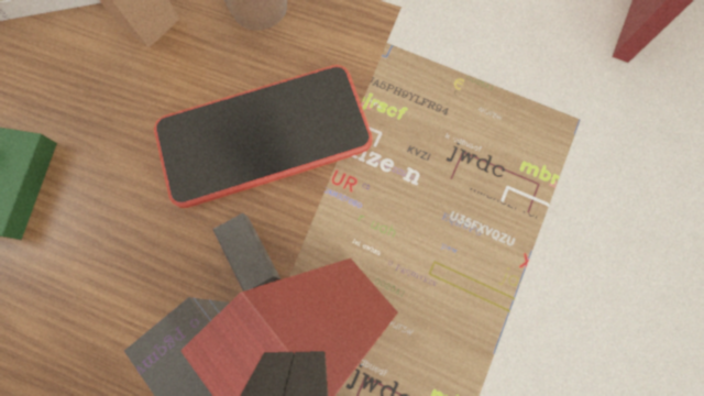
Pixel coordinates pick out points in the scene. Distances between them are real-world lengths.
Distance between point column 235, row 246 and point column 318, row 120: 10 cm
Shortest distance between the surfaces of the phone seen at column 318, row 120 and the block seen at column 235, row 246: 2 cm
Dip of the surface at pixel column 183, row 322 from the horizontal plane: 0 deg
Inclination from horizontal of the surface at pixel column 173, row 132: 0 deg
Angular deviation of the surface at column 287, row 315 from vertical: 18 deg
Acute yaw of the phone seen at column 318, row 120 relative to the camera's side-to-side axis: 18 deg
